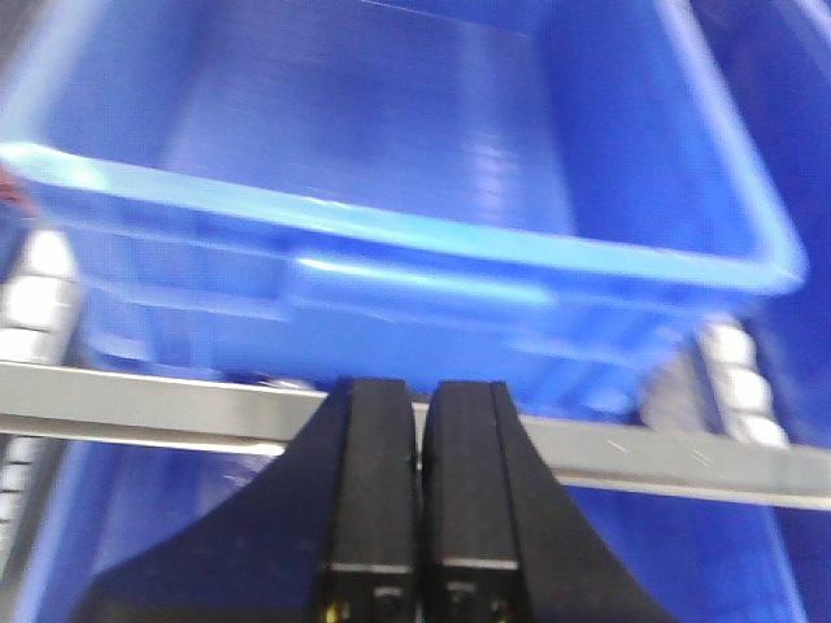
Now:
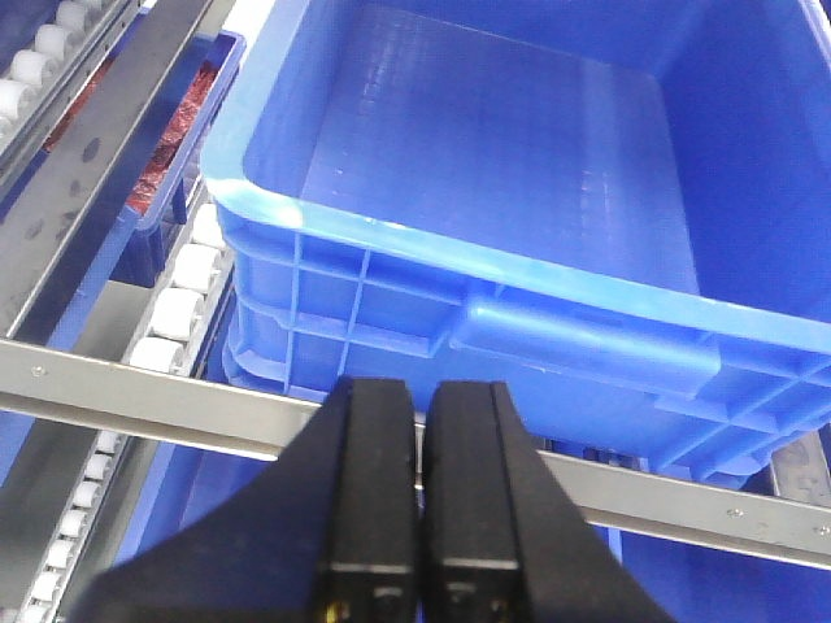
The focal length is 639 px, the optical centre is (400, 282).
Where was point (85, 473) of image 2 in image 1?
[1, 485]
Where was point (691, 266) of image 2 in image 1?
[568, 211]
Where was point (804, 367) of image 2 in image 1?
[634, 295]
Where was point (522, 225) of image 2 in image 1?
[400, 186]
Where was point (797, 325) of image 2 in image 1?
[617, 251]
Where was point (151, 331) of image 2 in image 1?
[11, 322]
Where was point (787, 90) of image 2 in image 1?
[634, 33]
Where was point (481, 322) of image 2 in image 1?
[313, 275]
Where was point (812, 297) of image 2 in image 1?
[659, 231]
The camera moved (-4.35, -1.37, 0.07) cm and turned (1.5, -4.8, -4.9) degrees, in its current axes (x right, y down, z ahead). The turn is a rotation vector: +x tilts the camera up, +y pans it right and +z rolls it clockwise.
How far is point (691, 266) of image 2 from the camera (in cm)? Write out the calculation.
In image 1: (568, 211)
Lens distortion: small
Without the rotation = (568, 211) rotated by (-1.5, 4.8, 4.9) degrees = (631, 243)
Parallax in x = 631 - 691 = -60 px
Pixels from centre = 631 - 400 = 231 px
Depth = (focal length * move right - pixels from centre * move ahead) / parallax = (639 * (-4.35) - 231 * 0.07) / (-60) = (-2779.65 - 16.17) / (-60) = -2795.82 / (-60) = 46.6 cm
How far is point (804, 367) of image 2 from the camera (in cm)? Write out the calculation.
In image 1: (634, 295)
Lens distortion: small
Without the rotation = (634, 295) rotated by (-1.5, 4.8, 4.9) degrees = (694, 336)
Parallax in x = 694 - 804 = -110 px
Pixels from centre = 694 - 400 = 294 px
Depth = (focal length * move right - pixels from centre * move ahead) / parallax = (639 * (-4.35) - 294 * 0.07) / (-110) = (-2779.65 - 20.58) / (-110) = -2800.23 / (-110) = 25.5 cm
